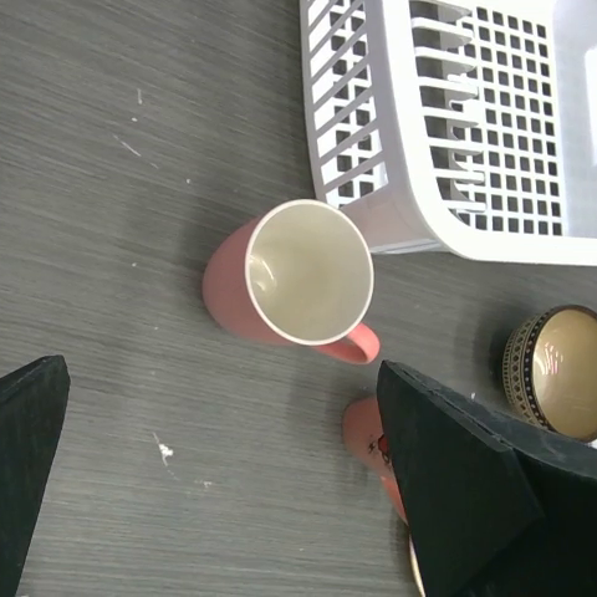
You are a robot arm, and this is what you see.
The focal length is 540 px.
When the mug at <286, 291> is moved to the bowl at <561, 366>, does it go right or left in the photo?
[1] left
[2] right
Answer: 2
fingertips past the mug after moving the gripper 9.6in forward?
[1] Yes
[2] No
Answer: 1
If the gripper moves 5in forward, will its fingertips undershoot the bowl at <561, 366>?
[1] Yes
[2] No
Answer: 1
